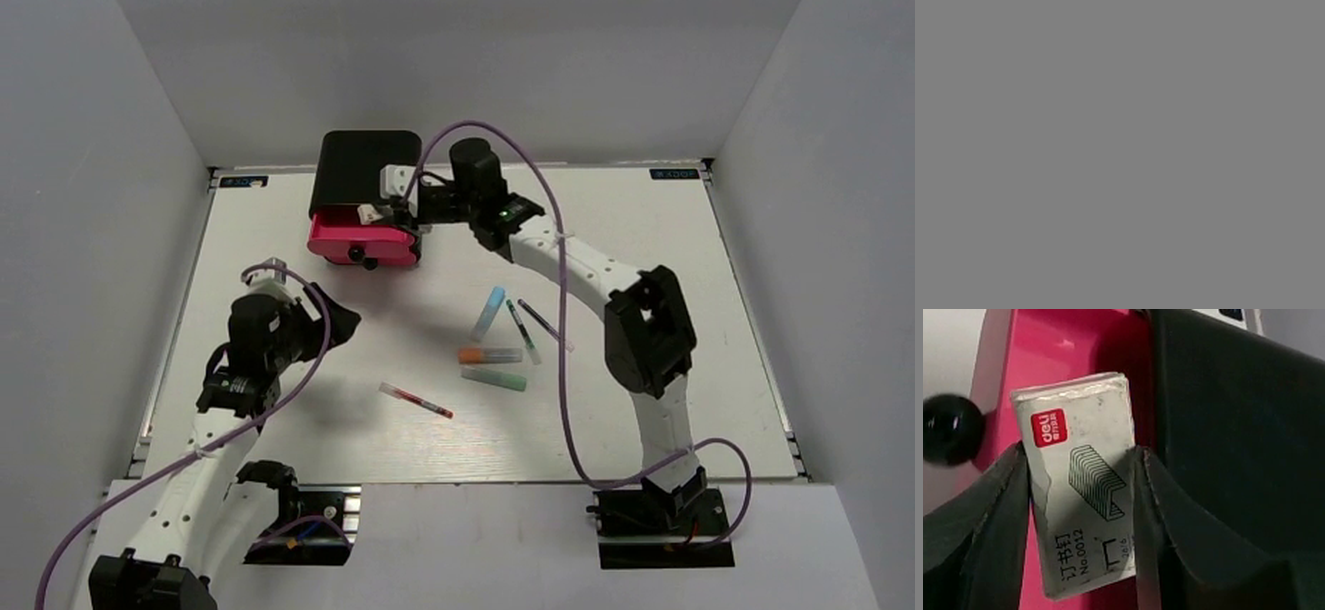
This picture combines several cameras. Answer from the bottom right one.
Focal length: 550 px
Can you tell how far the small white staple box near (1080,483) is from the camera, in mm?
145 mm.
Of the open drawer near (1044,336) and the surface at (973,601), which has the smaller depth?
The surface at (973,601).
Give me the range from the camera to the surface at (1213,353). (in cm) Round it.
27 cm.
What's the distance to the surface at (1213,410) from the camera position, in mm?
260 mm.
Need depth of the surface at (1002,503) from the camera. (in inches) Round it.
4 in.
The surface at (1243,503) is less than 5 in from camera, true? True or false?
False.
